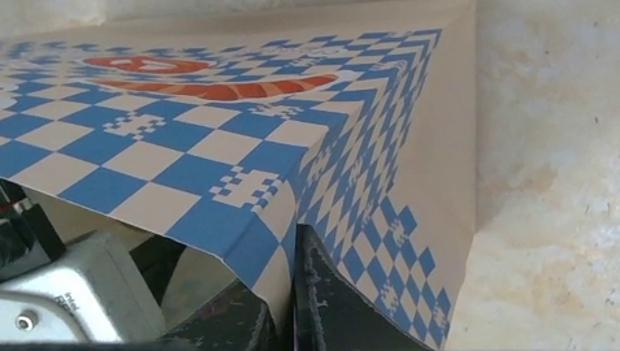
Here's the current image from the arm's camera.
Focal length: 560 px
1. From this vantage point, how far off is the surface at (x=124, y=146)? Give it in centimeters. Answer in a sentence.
By my estimate, the surface at (x=124, y=146) is 14.2 cm from the camera.
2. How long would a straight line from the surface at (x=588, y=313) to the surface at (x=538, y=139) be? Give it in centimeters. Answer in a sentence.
Measured in 3D, the distance from the surface at (x=588, y=313) to the surface at (x=538, y=139) is 11.8 cm.
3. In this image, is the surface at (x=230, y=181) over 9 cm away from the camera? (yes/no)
yes
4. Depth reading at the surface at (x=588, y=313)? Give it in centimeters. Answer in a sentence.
Along the camera's viewing axis, the surface at (x=588, y=313) is 35.9 cm out.
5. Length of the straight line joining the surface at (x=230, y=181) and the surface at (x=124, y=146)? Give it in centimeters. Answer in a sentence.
The vector from the surface at (x=230, y=181) to the surface at (x=124, y=146) has a length of 3.7 cm.
